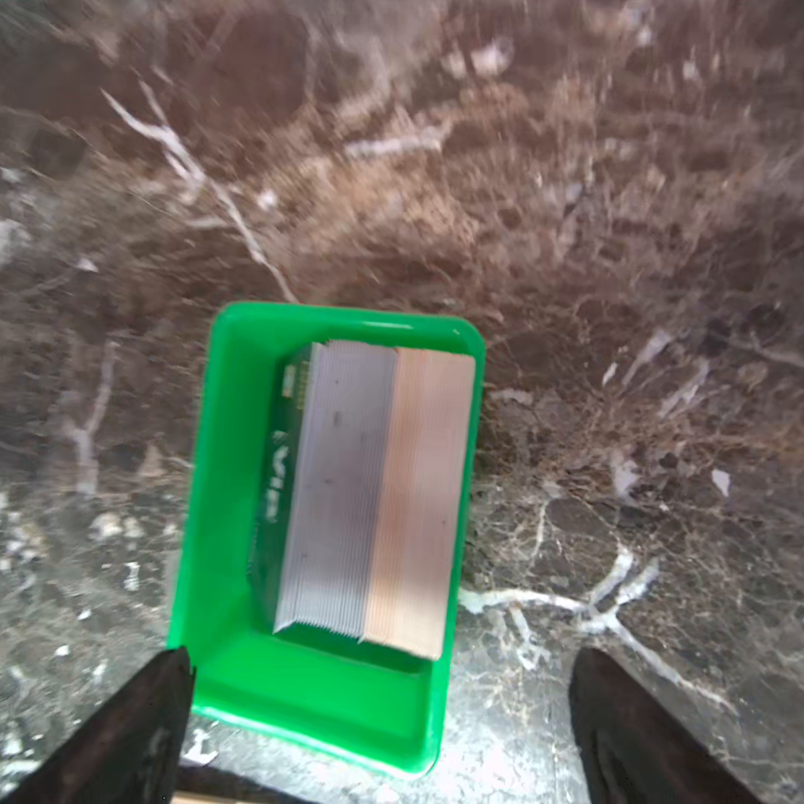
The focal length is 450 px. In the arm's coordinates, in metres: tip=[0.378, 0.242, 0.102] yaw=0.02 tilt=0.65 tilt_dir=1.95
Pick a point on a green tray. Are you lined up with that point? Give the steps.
Green tray: at (344, 696)
Going straight down, the gripper lands at: (408, 618)
Offset right in the picture ≈ -0.029 m
Offset up in the picture ≈ -0.033 m
Picture right, in the arm's axes = (cos(yaw), sin(yaw)) = (cos(0.02), sin(0.02)) = (1.000, 0.020)
Picture up, in the arm's axes = (-sin(yaw), cos(yaw)) = (-0.020, 1.000)
Move = offset right · picture right + offset up · picture up = -0.029 · (1.000, 0.020) + (-0.033) · (-0.020, 1.000) = (-0.028, -0.034) m
Target = tip + move = (0.378, 0.242) + (-0.028, -0.034) = (0.350, 0.208) m
Length of the move = √((-0.028)² + (-0.034)²) = 0.044 m
Lined up (within 0.02 m)? 0.044 ≥ 0.02, so no
